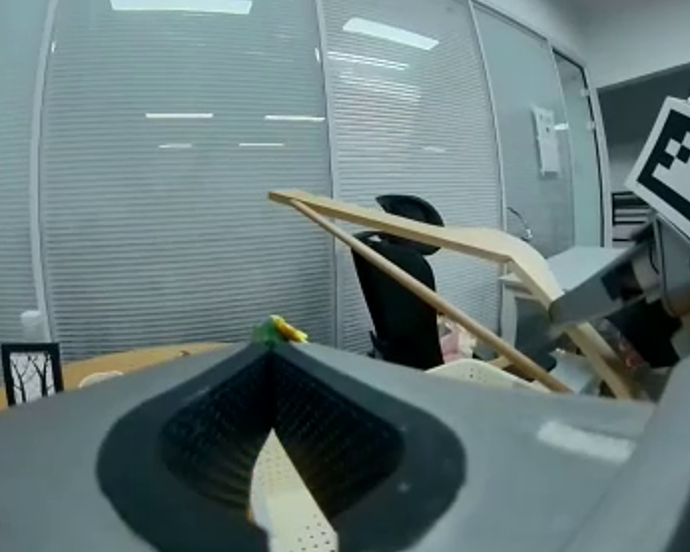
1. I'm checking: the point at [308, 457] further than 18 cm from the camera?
no
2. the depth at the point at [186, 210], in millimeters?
874 mm
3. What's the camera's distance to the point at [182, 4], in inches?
26.8 in
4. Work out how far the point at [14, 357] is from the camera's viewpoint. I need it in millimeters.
342 mm
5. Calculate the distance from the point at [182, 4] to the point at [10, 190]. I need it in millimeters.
913 mm
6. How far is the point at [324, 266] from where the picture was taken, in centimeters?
116.7 cm
